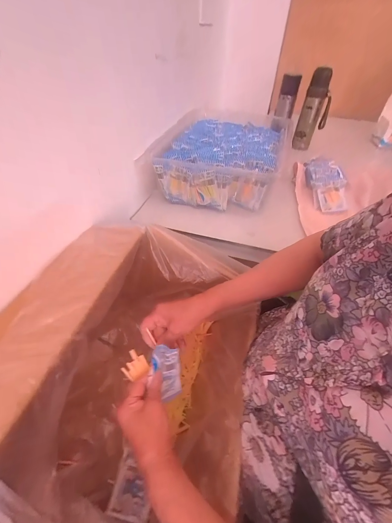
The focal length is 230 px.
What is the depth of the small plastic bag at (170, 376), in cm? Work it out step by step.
Edges: (164, 344), (167, 401)
Real span ≈ 9.2 cm
Span in pixels = sqrt((167 - 164)^2 + (401 - 344)^2) = 57 px
Depth = focal length * real span / span in pixels = 230 * 9.2 / 57 = 37.1 cm
